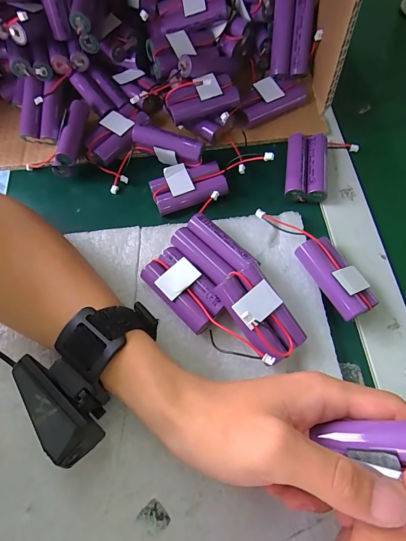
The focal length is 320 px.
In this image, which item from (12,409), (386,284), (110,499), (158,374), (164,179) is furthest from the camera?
(164,179)

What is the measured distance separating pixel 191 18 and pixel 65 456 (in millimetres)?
376

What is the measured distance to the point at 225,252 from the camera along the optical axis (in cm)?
24.8

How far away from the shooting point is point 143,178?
323 mm

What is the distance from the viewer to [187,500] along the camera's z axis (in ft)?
0.664

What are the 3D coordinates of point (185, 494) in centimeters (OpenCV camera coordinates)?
(-1.1, 14.1, 20.4)

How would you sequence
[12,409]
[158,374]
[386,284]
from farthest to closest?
1. [386,284]
2. [12,409]
3. [158,374]

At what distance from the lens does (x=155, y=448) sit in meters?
0.215

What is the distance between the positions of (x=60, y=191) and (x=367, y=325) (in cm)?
30.6

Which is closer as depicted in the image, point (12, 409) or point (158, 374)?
point (158, 374)

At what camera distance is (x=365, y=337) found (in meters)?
0.246

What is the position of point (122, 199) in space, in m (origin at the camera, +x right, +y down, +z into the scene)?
(-0.078, -0.069, 0.316)

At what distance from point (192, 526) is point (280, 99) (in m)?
0.357

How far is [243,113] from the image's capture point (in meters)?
0.319

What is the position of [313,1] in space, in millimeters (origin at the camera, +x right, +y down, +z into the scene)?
(101, -247, 300)

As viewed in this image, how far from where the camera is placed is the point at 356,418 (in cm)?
15.9

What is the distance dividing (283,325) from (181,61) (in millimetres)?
253

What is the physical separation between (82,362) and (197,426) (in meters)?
0.076

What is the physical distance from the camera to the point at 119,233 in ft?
0.938

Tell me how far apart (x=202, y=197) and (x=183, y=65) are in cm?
12.3

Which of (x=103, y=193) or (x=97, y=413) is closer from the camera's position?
(x=97, y=413)

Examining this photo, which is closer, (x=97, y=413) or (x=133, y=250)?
(x=97, y=413)

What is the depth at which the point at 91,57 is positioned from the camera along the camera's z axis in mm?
323
